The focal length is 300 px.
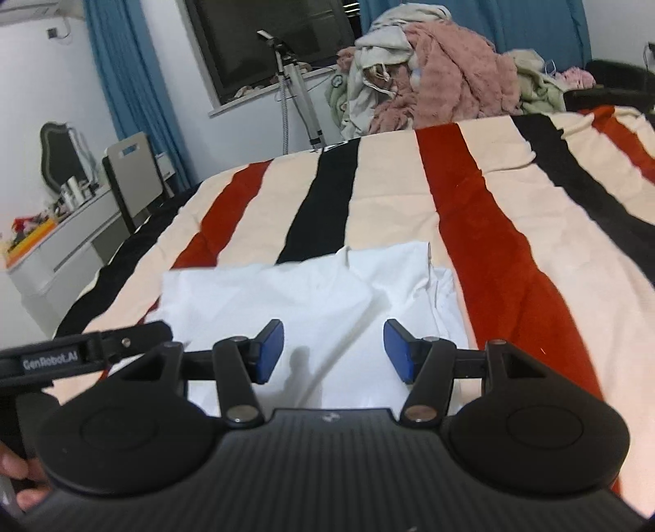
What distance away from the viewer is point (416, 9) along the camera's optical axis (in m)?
0.95

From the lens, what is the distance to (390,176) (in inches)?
17.76

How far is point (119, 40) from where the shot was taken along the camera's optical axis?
47.78 inches

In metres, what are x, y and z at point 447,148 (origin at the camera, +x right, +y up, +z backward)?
(0.199, 0.179, -0.479)

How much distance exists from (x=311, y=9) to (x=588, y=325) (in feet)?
6.23

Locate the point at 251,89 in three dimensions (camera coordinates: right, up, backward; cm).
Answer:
(-49.2, 98.4, -160.7)

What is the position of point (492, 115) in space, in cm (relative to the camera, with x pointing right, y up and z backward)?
(59.0, 50.7, -92.9)

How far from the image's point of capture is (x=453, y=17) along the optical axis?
1.14m

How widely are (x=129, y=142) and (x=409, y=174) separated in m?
1.31

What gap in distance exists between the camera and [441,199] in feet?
1.21

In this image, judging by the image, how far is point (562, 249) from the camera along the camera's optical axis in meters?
0.24

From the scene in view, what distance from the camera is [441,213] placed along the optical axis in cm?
33.7

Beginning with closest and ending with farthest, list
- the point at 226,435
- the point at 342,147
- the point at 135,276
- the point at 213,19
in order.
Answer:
the point at 226,435, the point at 135,276, the point at 342,147, the point at 213,19

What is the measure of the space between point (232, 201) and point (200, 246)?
13.7 cm

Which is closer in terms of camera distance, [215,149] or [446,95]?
[446,95]

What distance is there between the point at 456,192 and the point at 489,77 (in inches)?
33.80

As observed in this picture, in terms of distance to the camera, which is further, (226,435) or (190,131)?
(190,131)

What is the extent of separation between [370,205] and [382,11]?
4.656ft

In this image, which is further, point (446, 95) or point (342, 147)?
point (446, 95)

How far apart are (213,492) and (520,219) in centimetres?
36.0

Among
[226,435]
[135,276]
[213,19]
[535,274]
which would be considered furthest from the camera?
[213,19]

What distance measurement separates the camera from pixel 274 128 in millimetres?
1651

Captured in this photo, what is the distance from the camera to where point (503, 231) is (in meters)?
0.29
